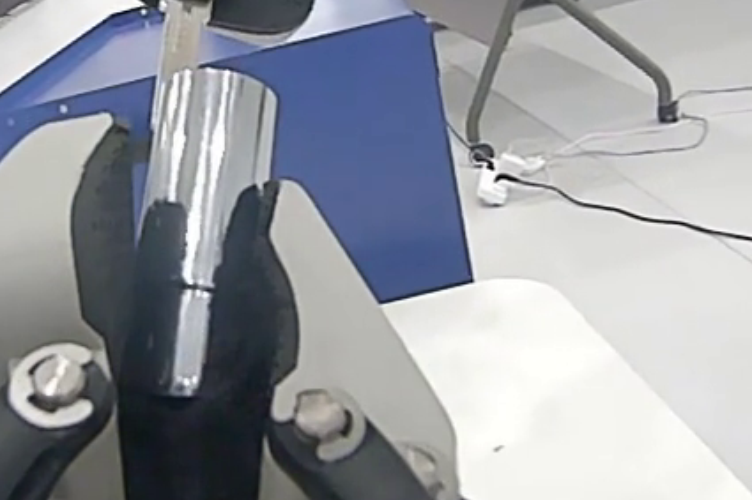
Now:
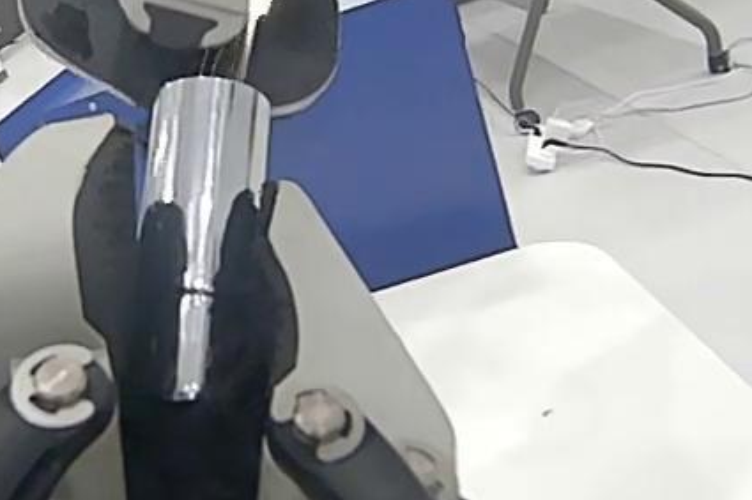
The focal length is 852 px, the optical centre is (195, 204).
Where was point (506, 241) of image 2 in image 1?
[464, 273]
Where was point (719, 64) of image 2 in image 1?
[667, 113]
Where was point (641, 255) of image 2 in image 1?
[583, 293]
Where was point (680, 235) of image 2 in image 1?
[621, 277]
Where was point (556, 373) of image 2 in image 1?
[508, 408]
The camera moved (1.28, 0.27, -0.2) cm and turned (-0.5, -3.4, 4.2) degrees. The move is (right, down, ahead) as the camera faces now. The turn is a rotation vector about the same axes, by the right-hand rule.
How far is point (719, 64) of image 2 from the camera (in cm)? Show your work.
In image 1: (667, 113)
Lens distortion: too large to triangulate
Depth by eye ~ 233.8 cm
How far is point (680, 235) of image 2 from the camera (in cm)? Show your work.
In image 1: (621, 277)
Lens distortion: too large to triangulate
Depth by eye ~ 170.1 cm
